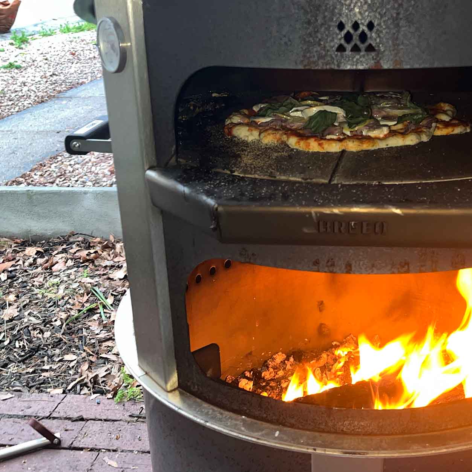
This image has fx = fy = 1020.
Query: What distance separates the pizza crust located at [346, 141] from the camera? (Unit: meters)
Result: about 1.258 meters
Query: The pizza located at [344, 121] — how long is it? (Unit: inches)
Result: about 12.4 inches
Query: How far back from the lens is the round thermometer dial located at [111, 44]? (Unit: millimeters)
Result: about 1162 millimeters
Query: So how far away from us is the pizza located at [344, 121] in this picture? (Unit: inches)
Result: about 52.8 inches
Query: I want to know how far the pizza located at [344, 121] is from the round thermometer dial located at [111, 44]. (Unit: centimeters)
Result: about 32.4 centimeters
